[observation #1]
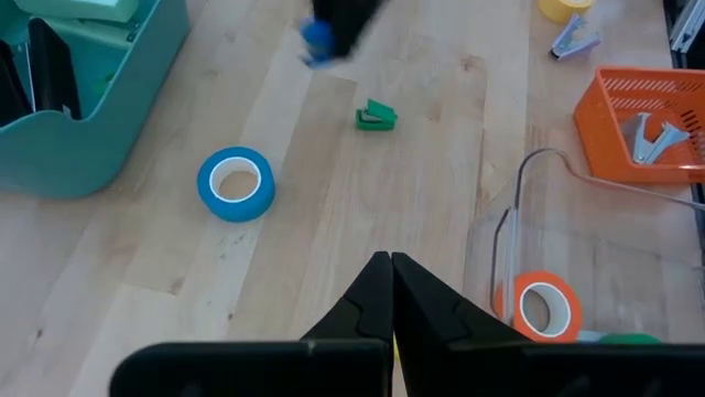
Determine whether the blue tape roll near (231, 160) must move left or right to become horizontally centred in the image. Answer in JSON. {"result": "right"}
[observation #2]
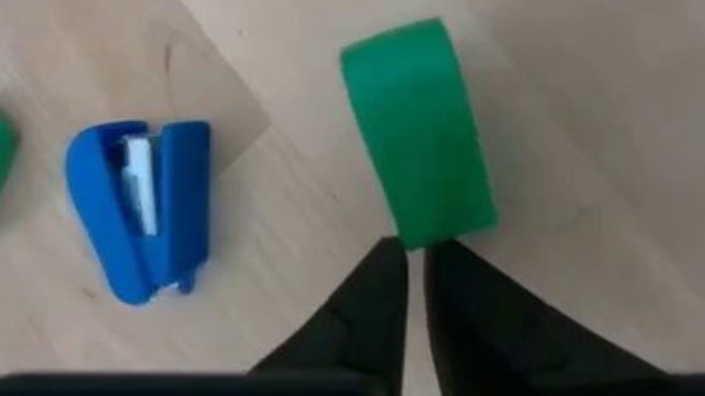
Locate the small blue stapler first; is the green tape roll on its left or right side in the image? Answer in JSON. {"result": "right"}
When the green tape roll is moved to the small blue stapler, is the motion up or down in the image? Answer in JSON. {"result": "down"}
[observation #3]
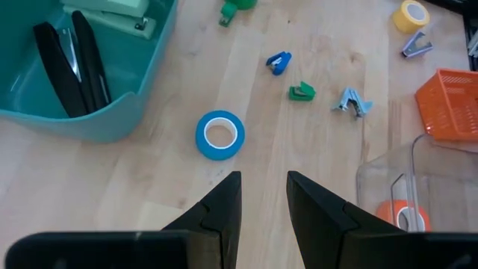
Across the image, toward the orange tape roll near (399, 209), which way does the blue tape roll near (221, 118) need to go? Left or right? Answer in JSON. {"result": "right"}
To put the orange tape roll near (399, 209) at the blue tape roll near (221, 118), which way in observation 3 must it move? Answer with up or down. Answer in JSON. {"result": "up"}
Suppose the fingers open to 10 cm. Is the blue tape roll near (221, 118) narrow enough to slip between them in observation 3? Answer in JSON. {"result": true}
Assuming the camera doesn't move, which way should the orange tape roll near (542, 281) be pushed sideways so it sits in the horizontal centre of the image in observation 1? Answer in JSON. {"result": "left"}
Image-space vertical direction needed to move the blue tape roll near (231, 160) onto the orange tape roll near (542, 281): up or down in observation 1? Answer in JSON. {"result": "down"}
